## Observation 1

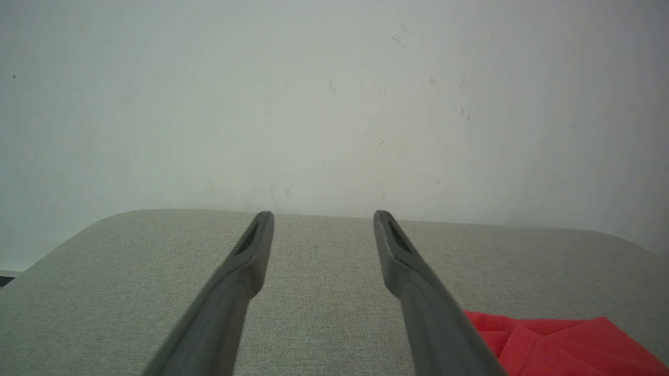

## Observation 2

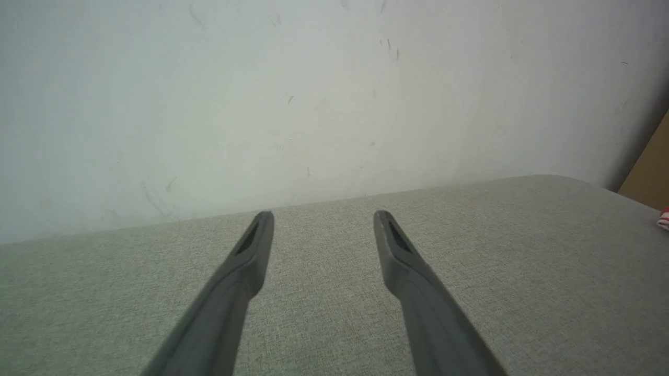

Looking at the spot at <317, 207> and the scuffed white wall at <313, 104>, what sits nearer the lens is the spot at <317, 207>.
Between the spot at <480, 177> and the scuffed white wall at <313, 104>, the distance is 0.462m.
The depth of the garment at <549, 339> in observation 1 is 0.240m.
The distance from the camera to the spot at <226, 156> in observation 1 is 0.575m.
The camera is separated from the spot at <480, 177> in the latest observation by 0.632m.
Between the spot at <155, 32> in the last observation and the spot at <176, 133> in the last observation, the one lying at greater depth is the spot at <176, 133> in the last observation.
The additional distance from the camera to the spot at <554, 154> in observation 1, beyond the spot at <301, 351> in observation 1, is 0.371m.
